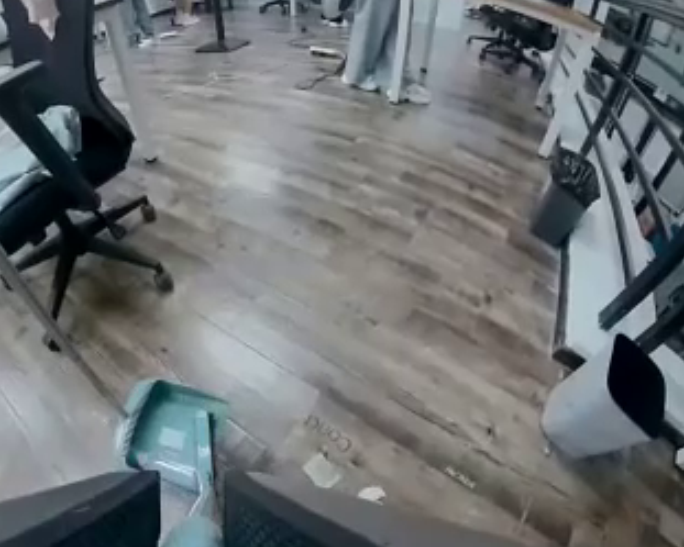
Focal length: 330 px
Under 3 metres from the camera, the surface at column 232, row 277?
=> Yes
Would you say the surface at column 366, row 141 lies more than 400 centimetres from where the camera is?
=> No
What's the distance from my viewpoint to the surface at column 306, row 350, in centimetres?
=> Roughly 91.5 centimetres
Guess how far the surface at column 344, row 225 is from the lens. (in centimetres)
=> Roughly 127.6 centimetres
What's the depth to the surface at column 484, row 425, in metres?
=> Roughly 0.882 metres
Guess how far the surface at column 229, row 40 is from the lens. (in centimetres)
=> Roughly 297.7 centimetres
